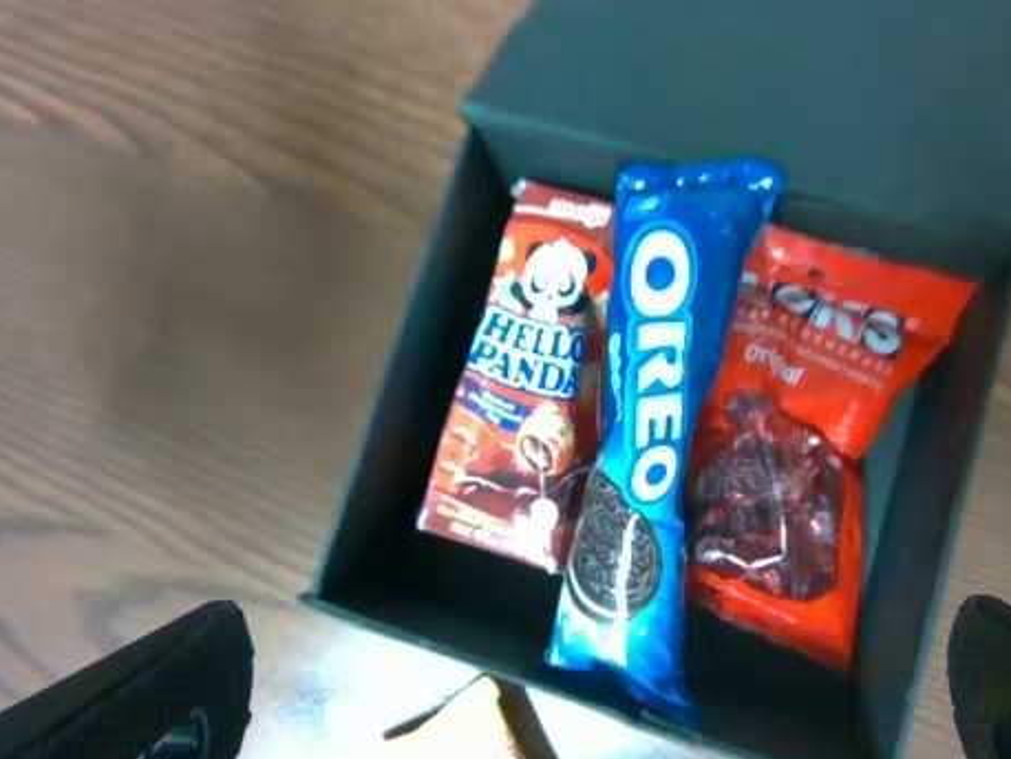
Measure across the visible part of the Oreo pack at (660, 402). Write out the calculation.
True span ≈ 16.7 cm
Edge pixels: (611, 670), (704, 164)
Span in the image = sqrt((704 - 611)^2 + (670 - 164)^2) = 514 px
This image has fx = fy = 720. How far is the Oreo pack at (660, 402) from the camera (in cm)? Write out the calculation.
Depth = focal length * true span / span in the image = 720 * 16.7 / 514 = 23.4 cm
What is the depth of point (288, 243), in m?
0.34
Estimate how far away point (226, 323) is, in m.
0.34
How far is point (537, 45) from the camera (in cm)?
27.0
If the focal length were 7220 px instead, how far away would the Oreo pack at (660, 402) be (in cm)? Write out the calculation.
Depth = focal length * true span / span in the image = 7220 * 16.7 / 514 = 234.6 cm
